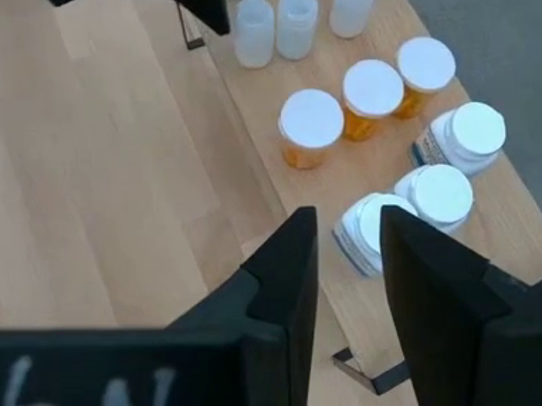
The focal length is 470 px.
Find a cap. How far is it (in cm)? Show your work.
Location: (312, 121)
Edges: (280, 119), (342, 119)
Size in pixels = 342 - 280 = 62 px
Real size ≈ 4.4 cm
Distance = focal length × real size / size in pixels = 470 × 4.4 / 62 = 33.4 cm
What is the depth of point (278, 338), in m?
0.049
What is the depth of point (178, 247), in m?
0.492
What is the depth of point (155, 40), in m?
0.571
